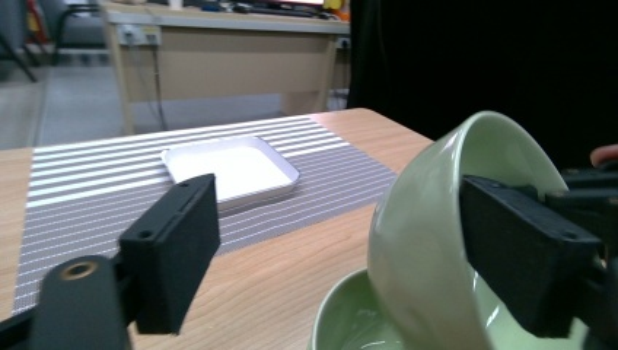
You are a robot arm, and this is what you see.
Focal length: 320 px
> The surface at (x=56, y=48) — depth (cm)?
Roughly 272.4 centimeters from the viewpoint.
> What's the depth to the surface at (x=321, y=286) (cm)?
It's about 28.6 centimeters away.
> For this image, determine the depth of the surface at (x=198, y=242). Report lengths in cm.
Its depth is about 8.5 centimeters.
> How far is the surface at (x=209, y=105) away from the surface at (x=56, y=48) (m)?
I'd say 1.573 meters.
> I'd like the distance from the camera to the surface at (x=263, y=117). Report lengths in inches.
Somewhere near 93.8 inches.
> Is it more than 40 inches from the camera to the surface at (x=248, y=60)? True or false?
true
